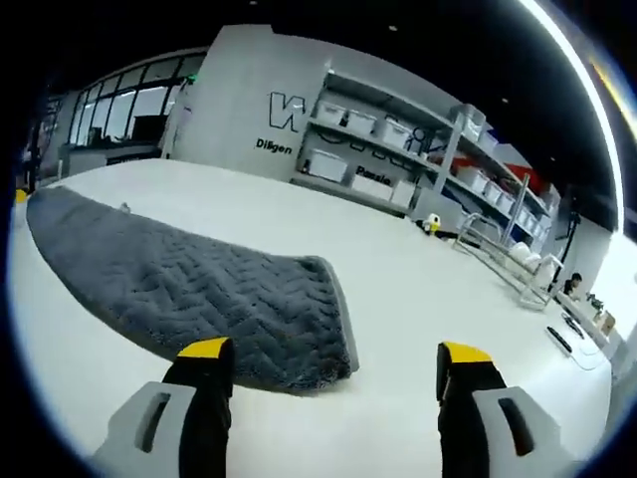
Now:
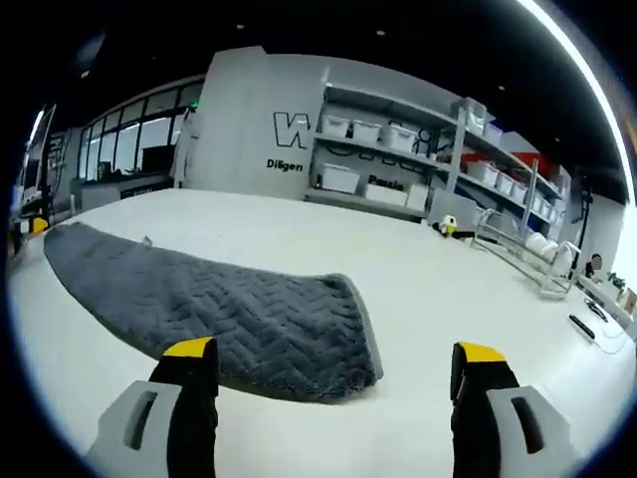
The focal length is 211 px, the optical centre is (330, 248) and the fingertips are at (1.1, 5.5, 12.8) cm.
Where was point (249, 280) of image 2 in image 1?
[223, 254]
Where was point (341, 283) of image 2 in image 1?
[319, 266]
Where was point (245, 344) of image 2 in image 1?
[211, 321]
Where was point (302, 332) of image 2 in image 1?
[273, 314]
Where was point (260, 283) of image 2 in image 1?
[234, 259]
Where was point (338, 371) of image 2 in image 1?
[311, 360]
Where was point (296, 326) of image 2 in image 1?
[267, 307]
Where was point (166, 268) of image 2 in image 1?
[140, 236]
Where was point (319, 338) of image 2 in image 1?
[292, 322]
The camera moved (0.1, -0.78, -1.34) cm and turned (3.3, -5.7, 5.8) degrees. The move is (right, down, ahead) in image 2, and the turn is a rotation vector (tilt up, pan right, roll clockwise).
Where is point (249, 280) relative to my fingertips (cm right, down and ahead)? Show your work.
Same point in image 1: (223, 254)
Lens distortion: small
With the camera's turn undone = (223, 254) rotated by (-3.3, 5.7, -5.8) degrees = (249, 275)
Parallax in y = 275 − 280 = -5 px, too small to triangulate
Depth ≈ 23.9 cm
Right of the camera ≈ -9.8 cm
Down from the camera ≈ 3.8 cm
From the fingertips = (right, down, depth) − fingertips = (-9.8, 3.8, 23.9) − (1.1, 5.5, 12.8) = (-10.9, -1.7, 11.1) cm
Between the fingers? no
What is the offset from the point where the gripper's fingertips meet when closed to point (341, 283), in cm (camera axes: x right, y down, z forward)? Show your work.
Same point in image 1: (319, 266)
Lens distortion: small
With the camera's turn undone = (319, 266) rotated by (-3.3, 5.7, -5.8) degrees = (342, 278)
Parallax in y = 278 − 283 = -5 px, too small to triangulate
Depth ≈ 24.8 cm
Right of the camera = (x − centre x) × depth / focal length = (341 − 330) × 24.8 / 211 = 1.3 cm
Down from the camera = (y − centre y) × depth / focal length = (283 − 248) × 24.8 / 211 = 4.1 cm
From the fingertips = (right, down, depth) − fingertips = (1.3, 4.1, 24.8) − (1.1, 5.5, 12.8) = (0.2, -1.4, 12.0) cm
Between the fingers? no
